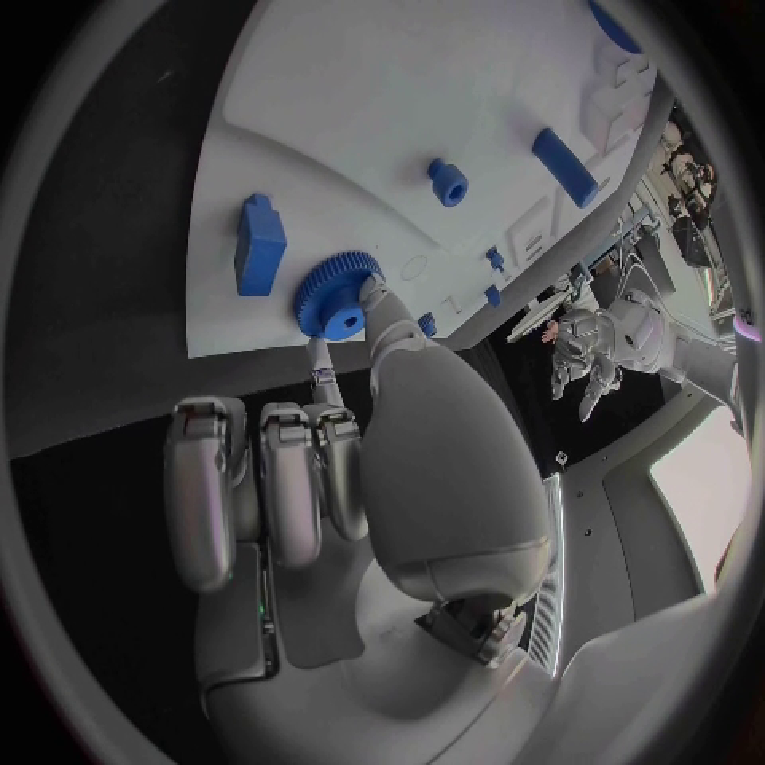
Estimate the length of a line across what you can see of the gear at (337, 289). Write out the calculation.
Real span ~ 4.9 cm
Edges: (319, 337), (353, 251)
Apparent span = sqrt((353 - 319)**2 + (337 - 251)**2) = 92 px
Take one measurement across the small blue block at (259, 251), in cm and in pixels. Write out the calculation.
Real span ~ 2.9 cm
Edges: (255, 295), (266, 197)
Apparent span = sqrt((266 - 255)**2 + (295 - 197)**2) = 99 px
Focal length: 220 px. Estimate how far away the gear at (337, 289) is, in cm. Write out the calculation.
Depth = focal length * real span / apparent span = 220 * 4.9 / 92 = 11.7 cm
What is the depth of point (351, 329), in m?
0.135
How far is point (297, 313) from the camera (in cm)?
11.7
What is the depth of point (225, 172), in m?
0.049
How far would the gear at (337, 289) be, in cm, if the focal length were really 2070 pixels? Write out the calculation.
Depth = focal length * real span / apparent span = 2070 * 4.9 / 92 = 110.2 cm
